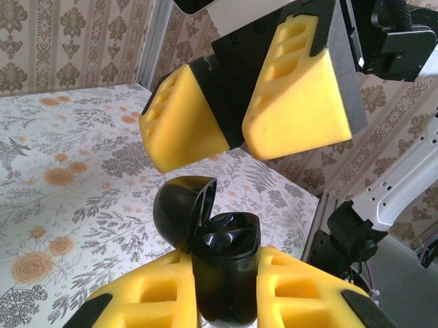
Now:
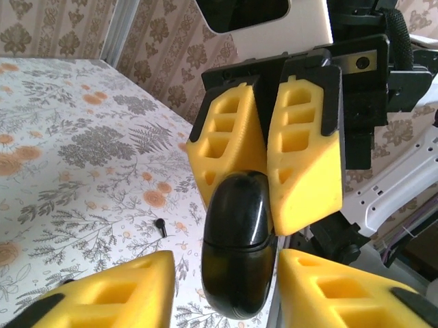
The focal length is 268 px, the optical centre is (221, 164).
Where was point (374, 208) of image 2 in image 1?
[384, 204]
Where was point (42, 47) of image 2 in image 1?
[88, 79]
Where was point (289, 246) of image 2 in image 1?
[311, 245]
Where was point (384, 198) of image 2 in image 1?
[394, 193]
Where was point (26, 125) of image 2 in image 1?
[76, 145]
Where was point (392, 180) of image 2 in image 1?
[402, 175]
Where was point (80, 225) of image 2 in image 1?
[119, 224]
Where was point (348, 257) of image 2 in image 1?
[365, 252]
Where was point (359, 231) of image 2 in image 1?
[373, 227]
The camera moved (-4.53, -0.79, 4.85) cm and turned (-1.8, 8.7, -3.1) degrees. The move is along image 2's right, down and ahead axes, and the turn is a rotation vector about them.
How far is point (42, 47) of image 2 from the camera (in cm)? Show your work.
In image 1: (88, 79)
Lens distortion: small
Corrected for the turn = (88, 79) rotated by (1.8, -8.7, 3.1) degrees = (36, 52)
Disparity in x = 36 − 42 = -6 px, too small to triangulate
Depth ≈ 65.6 cm
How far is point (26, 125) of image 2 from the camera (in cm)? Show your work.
In image 1: (76, 145)
Lens distortion: small
Corrected for the turn = (76, 145) rotated by (1.8, -8.7, 3.1) degrees = (19, 124)
Disparity in x = 19 − 26 = -7 px, too small to triangulate
Depth ≈ 44.0 cm
